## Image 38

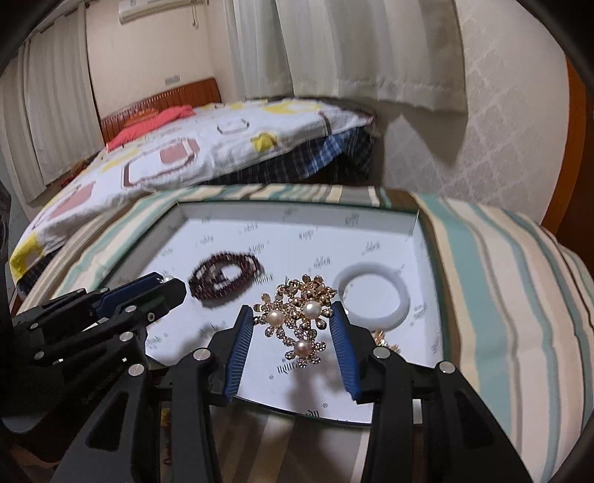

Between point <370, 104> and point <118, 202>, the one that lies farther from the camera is point <370, 104>.
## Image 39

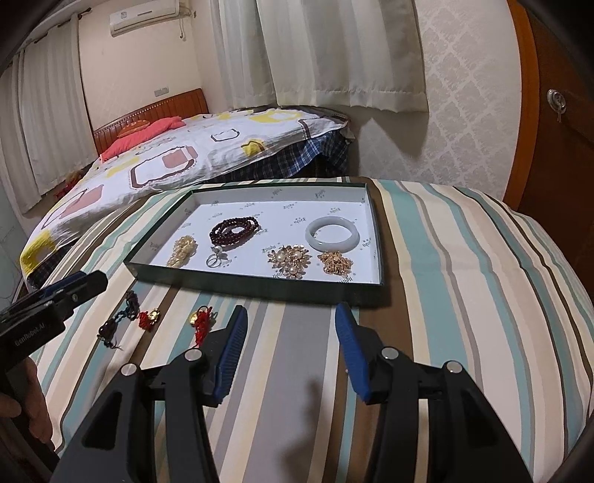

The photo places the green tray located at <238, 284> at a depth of 8.8 in.
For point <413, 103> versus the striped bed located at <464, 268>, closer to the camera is the striped bed located at <464, 268>.
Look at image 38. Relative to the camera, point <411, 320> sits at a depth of 6.5 in.
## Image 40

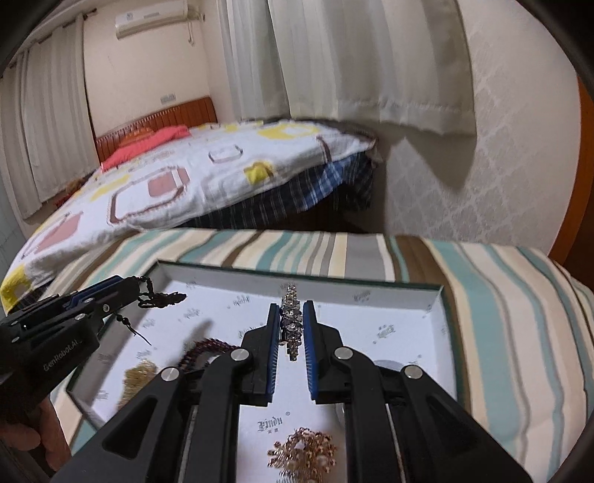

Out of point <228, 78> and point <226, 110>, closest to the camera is point <228, 78>.
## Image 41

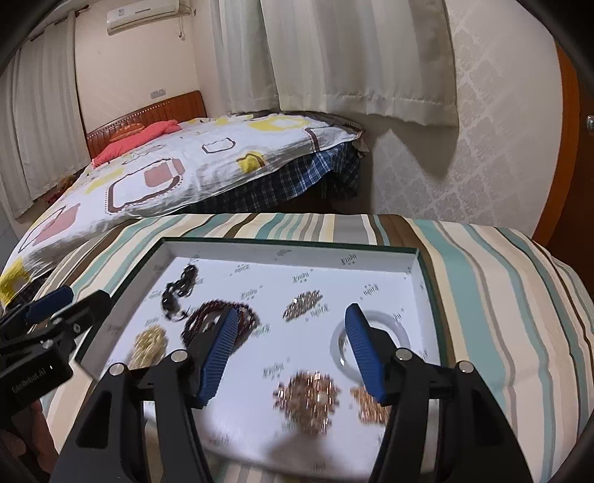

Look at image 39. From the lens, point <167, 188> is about 24.6 in away.
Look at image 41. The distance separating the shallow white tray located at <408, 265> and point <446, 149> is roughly 22.6 in.
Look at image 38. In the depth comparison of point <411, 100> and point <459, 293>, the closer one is point <459, 293>.
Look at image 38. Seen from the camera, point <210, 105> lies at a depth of 77.1 in.
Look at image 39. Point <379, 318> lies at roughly 7.8 in from the camera.
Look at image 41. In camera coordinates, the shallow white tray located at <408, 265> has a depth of 8.9 in.
